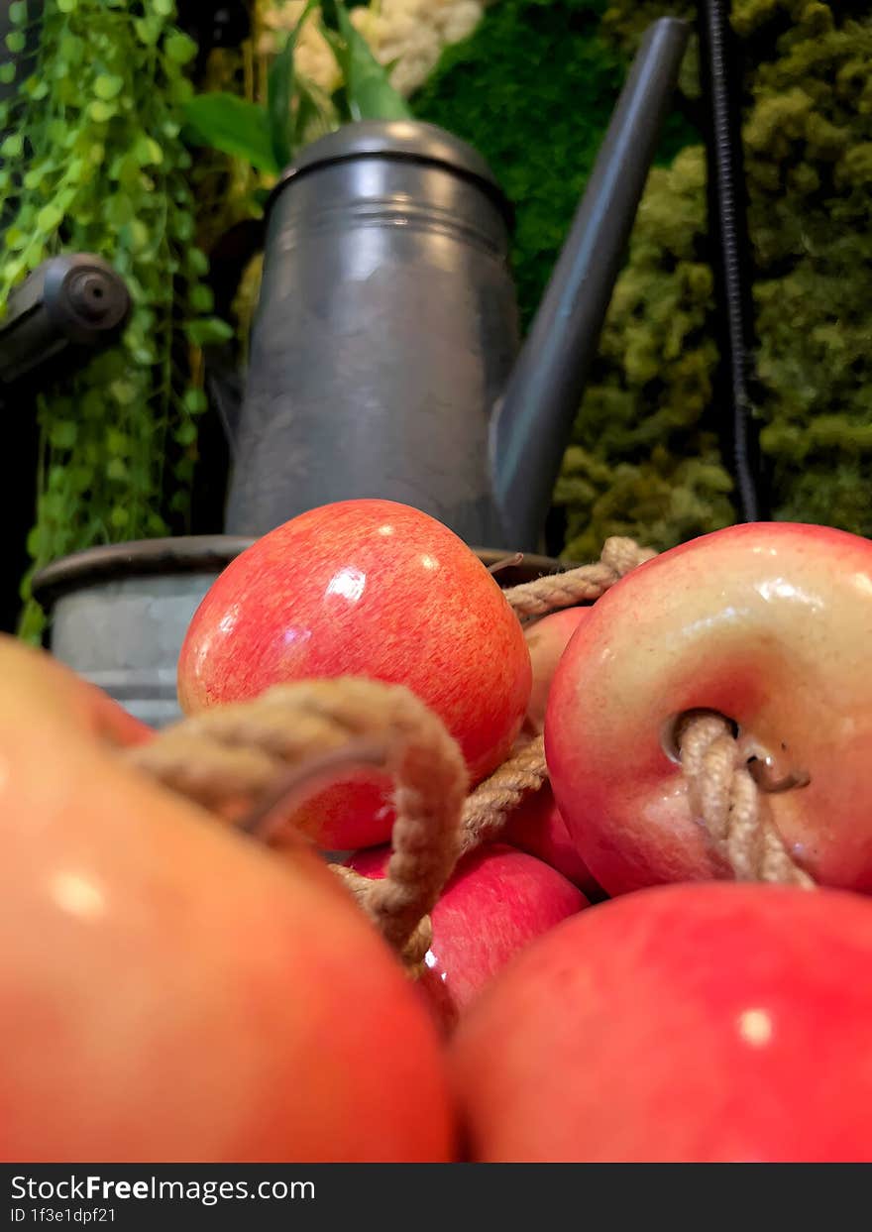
### What's the depth to the watering can spout at 578,298?
approx. 23.3 in

### The metal watering can at 429,324 is how far from the camera?
approx. 24.6 in

### bigger one? the metal watering can at 429,324 vs the watering can spout at 578,298
the metal watering can

